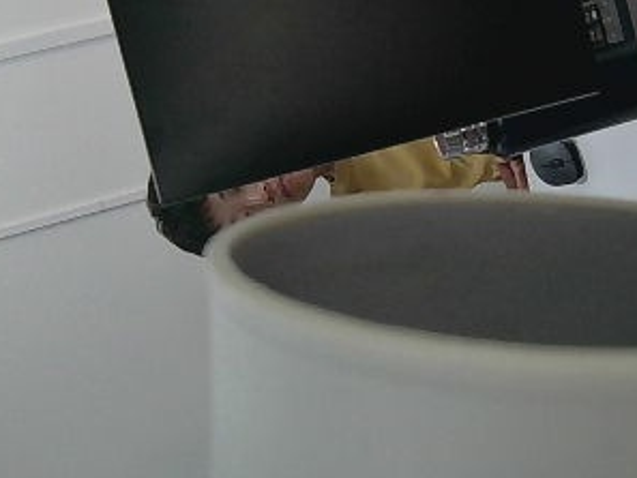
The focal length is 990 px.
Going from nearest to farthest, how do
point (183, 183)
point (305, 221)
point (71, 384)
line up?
point (305, 221) < point (183, 183) < point (71, 384)

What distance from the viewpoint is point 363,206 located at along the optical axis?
163 mm

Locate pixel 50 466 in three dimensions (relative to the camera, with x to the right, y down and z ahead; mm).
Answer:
(-695, 588, 2769)

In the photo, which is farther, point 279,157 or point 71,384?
point 71,384

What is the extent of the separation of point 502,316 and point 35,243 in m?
2.509

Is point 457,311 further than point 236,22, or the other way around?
point 236,22

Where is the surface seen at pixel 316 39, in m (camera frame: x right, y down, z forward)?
(-0.002, -0.132, 0.652)

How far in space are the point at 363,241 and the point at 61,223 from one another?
2.497 m

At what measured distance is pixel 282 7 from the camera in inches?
25.59

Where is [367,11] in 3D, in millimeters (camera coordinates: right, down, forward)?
(33, -153, 657)

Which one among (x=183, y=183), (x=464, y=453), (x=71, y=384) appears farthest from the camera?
(x=71, y=384)

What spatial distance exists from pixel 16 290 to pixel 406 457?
2.628 meters

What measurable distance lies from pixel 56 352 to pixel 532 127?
6.794ft

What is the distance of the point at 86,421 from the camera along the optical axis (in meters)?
2.746

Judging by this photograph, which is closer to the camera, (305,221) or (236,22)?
(305,221)

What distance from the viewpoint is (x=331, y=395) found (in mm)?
98

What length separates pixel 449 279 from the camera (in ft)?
0.547

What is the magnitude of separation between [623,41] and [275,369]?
0.729 meters

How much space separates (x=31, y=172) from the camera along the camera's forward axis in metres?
2.517

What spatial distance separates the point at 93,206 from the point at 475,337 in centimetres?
246.5

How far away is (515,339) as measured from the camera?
6.95 inches

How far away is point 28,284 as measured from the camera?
260.3cm

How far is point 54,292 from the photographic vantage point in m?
2.621
